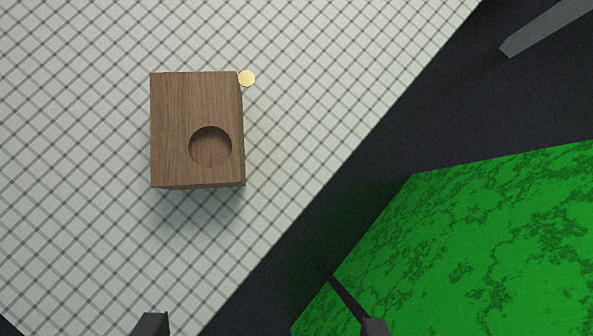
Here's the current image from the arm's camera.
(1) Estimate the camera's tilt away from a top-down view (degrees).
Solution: 9
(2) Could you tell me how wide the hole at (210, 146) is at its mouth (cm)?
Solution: 4.6
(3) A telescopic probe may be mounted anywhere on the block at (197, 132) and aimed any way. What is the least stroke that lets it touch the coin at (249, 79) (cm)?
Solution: 1.2
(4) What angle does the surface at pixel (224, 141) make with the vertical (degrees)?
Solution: 90
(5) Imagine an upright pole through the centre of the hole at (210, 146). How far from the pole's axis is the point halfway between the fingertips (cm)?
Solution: 12.8
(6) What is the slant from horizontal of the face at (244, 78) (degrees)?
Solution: 0
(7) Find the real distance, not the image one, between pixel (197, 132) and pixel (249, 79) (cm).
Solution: 12.4
